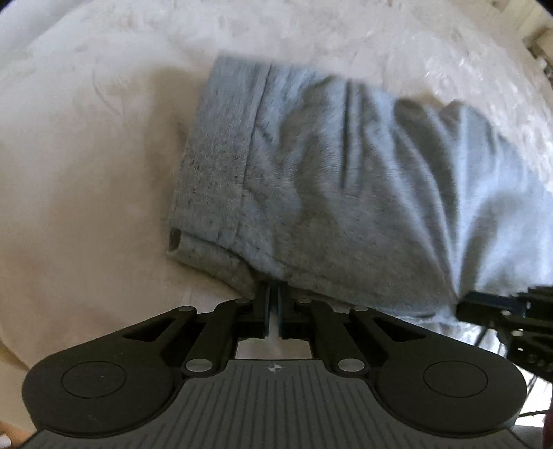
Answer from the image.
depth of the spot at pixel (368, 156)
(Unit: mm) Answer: 168
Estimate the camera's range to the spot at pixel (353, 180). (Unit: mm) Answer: 161
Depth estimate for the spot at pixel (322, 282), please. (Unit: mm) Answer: 155
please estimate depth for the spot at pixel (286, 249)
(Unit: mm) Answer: 150
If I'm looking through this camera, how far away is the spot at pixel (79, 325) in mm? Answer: 143
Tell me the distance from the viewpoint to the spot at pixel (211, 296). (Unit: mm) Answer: 168
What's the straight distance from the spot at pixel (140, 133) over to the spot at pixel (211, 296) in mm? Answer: 148
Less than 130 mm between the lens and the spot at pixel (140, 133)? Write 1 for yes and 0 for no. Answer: 0
